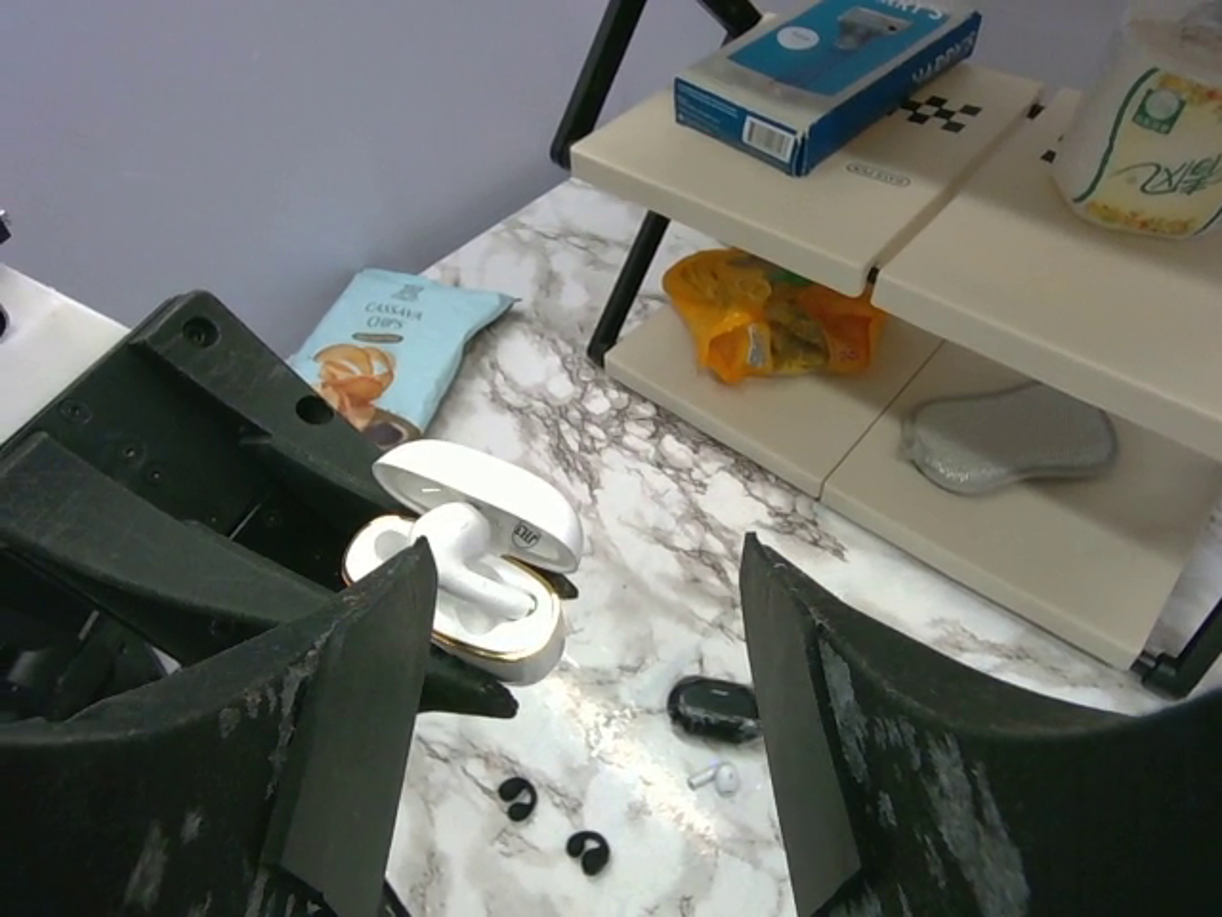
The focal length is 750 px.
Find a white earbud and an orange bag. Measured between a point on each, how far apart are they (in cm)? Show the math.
White earbud: at (455, 530), depth ≈ 16.1 cm
Orange bag: at (757, 319), depth ≈ 59.2 cm
Offset in the image plane ≈ 19.3 cm
Depth offset = 59.2 − 16.1 = 43.1 cm
Total distance = √(offset in the image plane² + depth offset²) = √(19.3² + 43.1²) = 47.2 cm
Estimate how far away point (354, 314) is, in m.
0.740
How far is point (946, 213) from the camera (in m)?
0.440
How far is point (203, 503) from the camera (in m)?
0.195
